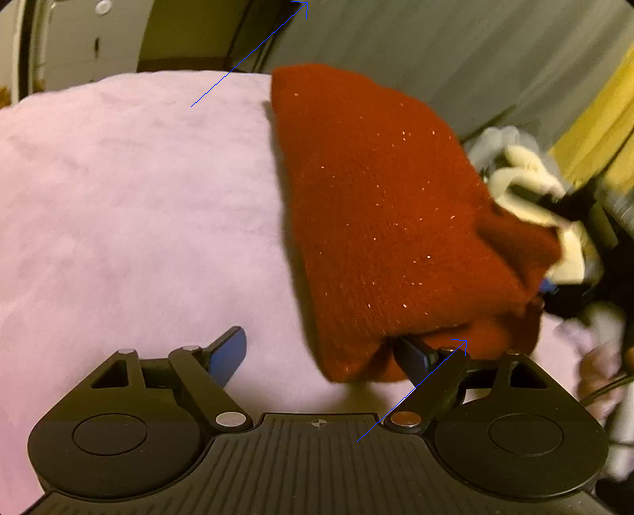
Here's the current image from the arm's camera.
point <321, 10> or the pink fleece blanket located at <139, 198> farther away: point <321, 10>
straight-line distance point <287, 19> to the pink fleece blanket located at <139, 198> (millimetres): 1567
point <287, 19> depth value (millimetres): 1154
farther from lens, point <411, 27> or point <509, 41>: point <411, 27>
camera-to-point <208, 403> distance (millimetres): 67
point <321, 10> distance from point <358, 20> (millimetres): 219
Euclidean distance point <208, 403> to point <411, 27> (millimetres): 1305
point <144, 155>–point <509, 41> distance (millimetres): 1193
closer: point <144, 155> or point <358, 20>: point <144, 155>
